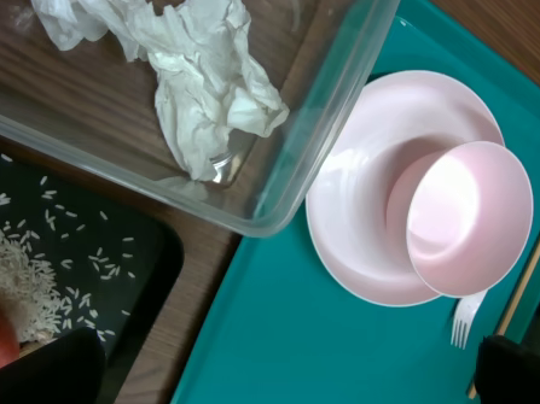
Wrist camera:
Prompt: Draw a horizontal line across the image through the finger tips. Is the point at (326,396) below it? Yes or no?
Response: yes

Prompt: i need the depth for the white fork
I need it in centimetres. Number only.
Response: 36.5

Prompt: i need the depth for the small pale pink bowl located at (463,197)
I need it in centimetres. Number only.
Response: 34.3

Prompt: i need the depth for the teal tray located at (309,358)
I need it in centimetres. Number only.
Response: 32.8

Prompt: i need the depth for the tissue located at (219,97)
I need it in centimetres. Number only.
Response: 25.8

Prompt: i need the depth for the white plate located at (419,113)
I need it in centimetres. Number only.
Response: 31.7

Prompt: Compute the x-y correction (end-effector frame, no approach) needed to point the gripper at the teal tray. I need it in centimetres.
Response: right 1.6, down 18.4

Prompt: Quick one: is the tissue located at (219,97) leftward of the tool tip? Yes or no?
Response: yes

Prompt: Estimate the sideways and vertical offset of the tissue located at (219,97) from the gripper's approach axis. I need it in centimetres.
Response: left 4.7, up 2.6

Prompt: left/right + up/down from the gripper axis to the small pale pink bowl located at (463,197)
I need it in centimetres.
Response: right 15.0, down 6.8

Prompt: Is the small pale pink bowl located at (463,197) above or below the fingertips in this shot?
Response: above

